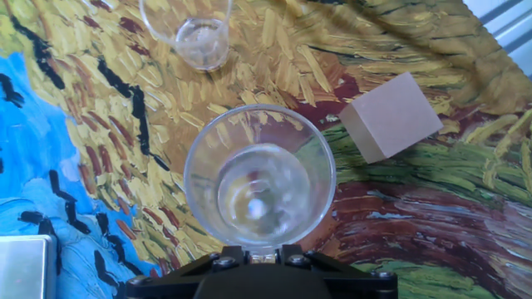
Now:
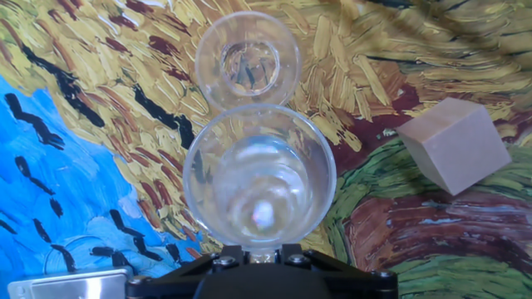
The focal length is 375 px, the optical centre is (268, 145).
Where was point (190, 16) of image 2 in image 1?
[158, 4]
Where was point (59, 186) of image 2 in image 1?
[8, 142]
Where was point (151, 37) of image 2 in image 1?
[122, 18]
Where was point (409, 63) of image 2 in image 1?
[348, 56]
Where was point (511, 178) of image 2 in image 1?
[461, 176]
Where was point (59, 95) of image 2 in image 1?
[32, 59]
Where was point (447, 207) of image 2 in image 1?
[396, 201]
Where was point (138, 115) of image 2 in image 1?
[97, 82]
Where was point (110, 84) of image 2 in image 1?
[79, 53]
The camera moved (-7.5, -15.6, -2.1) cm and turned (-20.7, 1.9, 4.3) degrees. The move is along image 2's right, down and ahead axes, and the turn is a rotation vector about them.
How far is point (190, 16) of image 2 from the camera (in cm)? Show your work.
Same point in image 1: (158, 4)
Lens distortion: small
Corrected for the turn = (158, 4) rotated by (20.7, -1.9, -4.3) degrees = (97, -175)
Parallax in y = -175 - 16 = -191 px
Pixels from centre = -175 - 145 = -320 px
Depth = (focal length × move down - pixels from centre × move ahead) / parallax = (375 × (-15.6) - (-320) × (-2.1)) / (-191) = (-5850 - 672) / (-191) = -6522 / (-191) = 34.1 cm
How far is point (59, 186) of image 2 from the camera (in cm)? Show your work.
Same point in image 1: (8, 142)
Lens distortion: small
Corrected for the turn = (8, 142) rotated by (20.7, -1.9, -4.3) degrees = (-33, 21)
Parallax in y = 21 - 186 = -165 px
Pixels from centre = 21 - 145 = -124 px
Depth = (focal length × move down - pixels from centre × move ahead) / parallax = (375 × (-15.6) - (-124) × (-2.1)) / (-165) = (-5850 - 260.4) / (-165) = -6110.4 / (-165) = 37.0 cm
